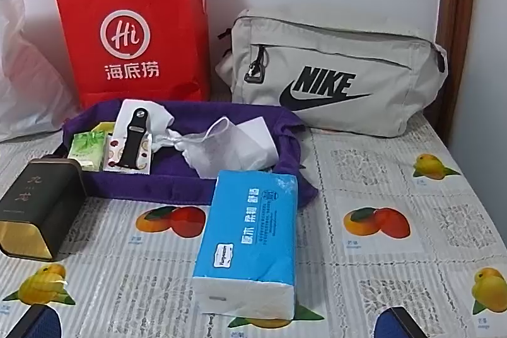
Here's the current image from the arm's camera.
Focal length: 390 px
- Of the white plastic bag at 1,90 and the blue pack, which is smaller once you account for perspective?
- The blue pack
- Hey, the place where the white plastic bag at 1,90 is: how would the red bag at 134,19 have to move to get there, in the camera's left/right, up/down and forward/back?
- 22.5 cm to the left / 10.4 cm down / 0.5 cm back
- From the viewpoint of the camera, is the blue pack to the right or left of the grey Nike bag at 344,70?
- Left
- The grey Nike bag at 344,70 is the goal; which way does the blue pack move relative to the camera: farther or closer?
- Farther
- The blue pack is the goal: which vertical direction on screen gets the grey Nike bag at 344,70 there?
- Down
